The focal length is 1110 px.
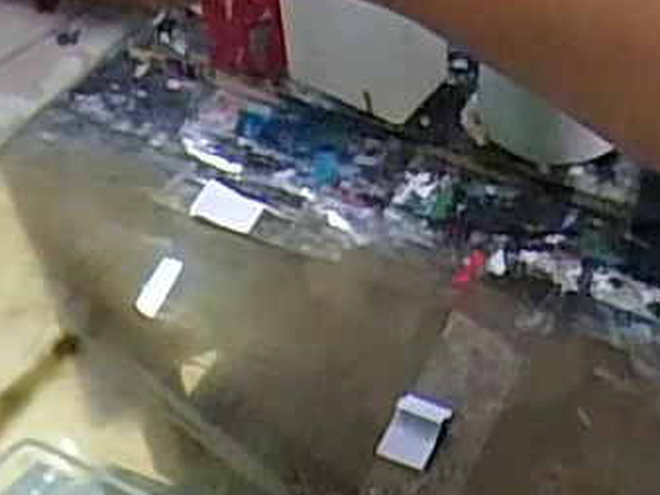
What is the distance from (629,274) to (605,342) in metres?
0.051

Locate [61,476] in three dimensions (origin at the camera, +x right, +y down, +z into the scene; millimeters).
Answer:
(-136, 116, 580)

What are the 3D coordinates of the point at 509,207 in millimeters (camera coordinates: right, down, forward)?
(113, -25, 691)

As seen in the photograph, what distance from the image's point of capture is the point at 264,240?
0.691 meters

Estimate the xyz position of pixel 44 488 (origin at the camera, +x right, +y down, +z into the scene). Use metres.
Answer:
(-0.143, 0.121, 0.574)

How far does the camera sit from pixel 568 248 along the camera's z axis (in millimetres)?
670

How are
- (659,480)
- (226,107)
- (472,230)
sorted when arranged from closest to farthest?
(659,480) < (472,230) < (226,107)

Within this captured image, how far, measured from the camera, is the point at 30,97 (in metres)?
0.317

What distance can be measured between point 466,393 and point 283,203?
7.34 inches

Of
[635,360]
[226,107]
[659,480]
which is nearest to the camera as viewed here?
[659,480]

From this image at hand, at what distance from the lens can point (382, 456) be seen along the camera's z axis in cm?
58.2

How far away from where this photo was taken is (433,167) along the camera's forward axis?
71.3 centimetres

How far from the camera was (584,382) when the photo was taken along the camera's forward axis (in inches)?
23.75

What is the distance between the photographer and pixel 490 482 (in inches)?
22.33

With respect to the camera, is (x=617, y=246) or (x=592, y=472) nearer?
(x=592, y=472)

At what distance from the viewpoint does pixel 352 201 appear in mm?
703

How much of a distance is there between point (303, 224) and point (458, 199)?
0.099 m

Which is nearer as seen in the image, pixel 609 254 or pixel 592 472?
pixel 592 472

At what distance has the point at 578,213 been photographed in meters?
0.681

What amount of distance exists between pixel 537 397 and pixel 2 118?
368 millimetres

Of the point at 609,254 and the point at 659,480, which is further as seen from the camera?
the point at 609,254

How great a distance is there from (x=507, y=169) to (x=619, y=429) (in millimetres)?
195

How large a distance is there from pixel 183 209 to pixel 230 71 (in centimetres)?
11.7
